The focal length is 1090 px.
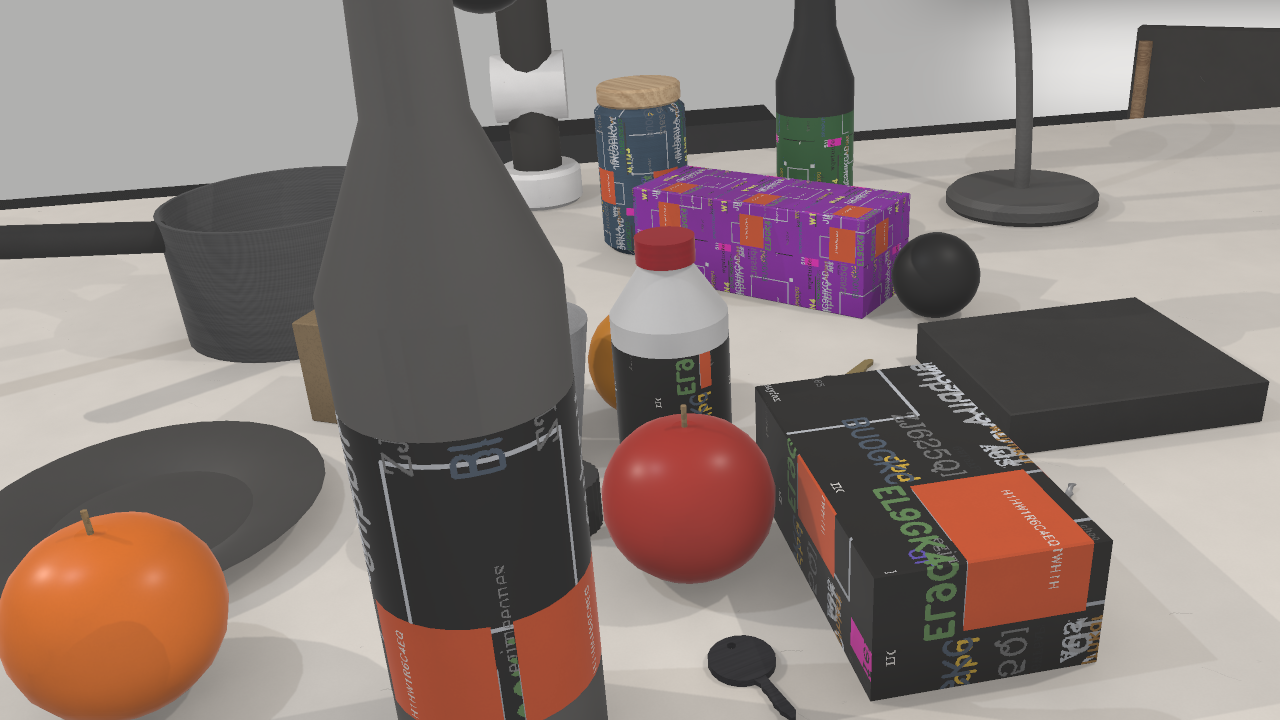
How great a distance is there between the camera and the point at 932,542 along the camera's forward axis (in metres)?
0.410

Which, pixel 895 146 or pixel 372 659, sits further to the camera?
pixel 895 146

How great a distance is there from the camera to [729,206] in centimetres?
78.9

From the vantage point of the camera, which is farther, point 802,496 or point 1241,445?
point 1241,445

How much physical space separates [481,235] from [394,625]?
135 mm

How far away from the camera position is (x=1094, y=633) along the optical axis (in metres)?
0.422

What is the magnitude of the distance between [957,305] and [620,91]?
31.4 centimetres

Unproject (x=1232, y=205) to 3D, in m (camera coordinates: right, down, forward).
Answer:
(0.505, -0.132, 0.928)

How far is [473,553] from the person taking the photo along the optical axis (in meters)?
0.331

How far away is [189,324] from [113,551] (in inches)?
15.45

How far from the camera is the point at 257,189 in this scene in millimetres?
861

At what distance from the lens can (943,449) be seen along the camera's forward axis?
47.2 centimetres

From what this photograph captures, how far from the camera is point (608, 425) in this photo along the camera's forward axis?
63.8 centimetres

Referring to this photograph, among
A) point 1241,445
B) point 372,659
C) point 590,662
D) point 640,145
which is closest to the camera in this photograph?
point 590,662

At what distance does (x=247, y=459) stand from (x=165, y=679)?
0.692ft

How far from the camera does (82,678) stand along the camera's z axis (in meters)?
0.396

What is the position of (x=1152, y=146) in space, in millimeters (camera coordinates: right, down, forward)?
(525, -219, 1116)
